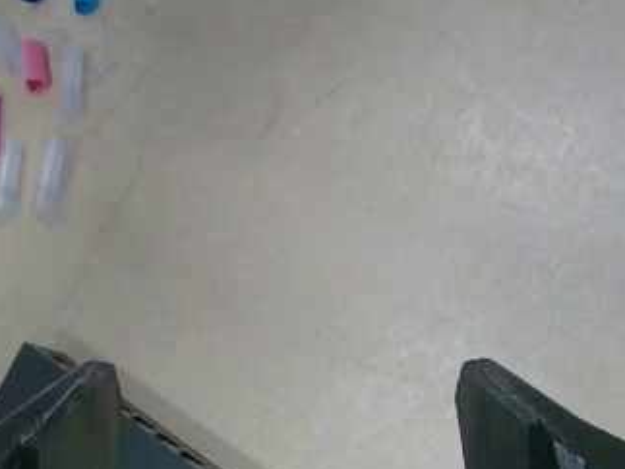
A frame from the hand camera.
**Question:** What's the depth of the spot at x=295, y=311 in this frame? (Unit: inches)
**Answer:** About 13.3 in

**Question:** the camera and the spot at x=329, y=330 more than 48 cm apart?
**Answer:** No

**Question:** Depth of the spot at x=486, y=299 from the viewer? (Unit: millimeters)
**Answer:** About 301 mm

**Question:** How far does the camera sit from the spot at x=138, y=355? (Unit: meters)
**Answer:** About 0.368 m

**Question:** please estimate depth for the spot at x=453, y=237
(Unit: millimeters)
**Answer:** About 315 mm

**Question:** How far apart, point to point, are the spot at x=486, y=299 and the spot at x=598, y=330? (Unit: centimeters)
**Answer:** About 4.0 cm

